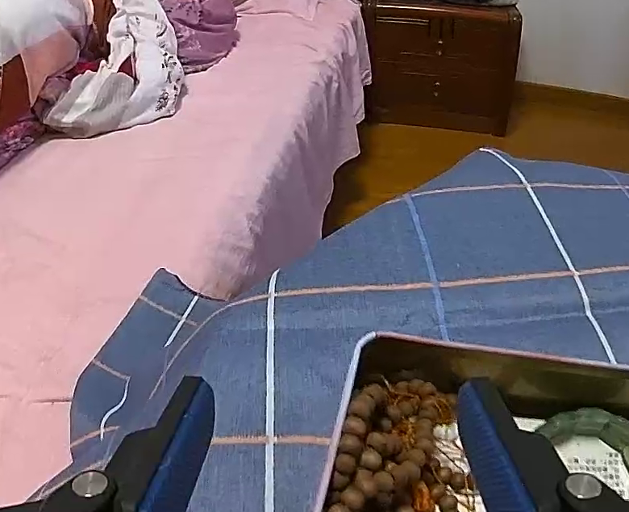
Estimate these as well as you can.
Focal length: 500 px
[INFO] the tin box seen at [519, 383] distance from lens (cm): 19.5
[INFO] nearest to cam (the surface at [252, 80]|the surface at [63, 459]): surface at [63, 459]
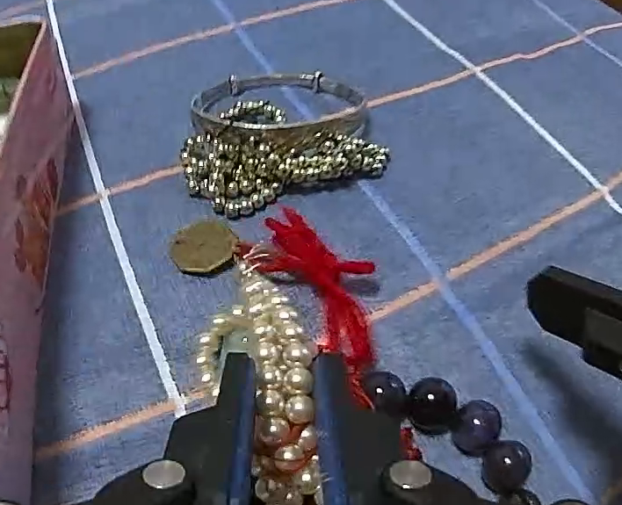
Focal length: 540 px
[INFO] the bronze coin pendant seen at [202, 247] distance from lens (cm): 18.0
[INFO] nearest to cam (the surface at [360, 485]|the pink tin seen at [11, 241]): surface at [360, 485]
